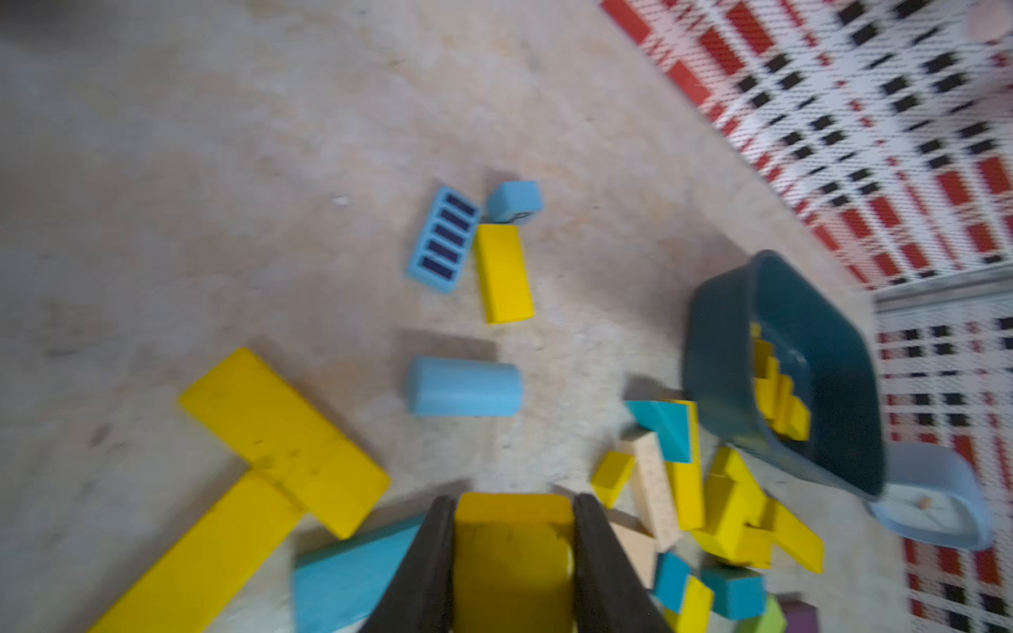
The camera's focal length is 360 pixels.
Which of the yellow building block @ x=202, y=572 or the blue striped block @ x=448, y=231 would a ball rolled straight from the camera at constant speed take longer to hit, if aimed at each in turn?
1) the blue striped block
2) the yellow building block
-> 1) the blue striped block
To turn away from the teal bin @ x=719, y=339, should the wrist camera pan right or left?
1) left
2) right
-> 1) left
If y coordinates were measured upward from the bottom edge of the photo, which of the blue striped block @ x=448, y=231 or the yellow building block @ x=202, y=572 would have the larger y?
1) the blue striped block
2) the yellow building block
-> 1) the blue striped block
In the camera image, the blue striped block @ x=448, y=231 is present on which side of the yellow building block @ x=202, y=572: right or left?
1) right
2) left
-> 1) right
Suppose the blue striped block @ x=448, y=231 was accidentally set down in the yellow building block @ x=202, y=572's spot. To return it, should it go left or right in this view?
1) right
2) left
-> 1) right
